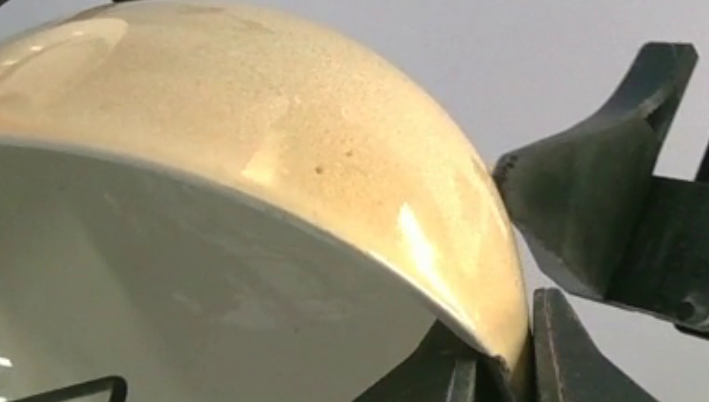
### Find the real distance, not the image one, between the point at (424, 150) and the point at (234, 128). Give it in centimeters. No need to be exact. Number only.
3

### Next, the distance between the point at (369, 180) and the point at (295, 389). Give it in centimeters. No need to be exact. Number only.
10

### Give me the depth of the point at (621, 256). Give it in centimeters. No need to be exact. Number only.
26

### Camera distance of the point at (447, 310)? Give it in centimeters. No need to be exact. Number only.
10

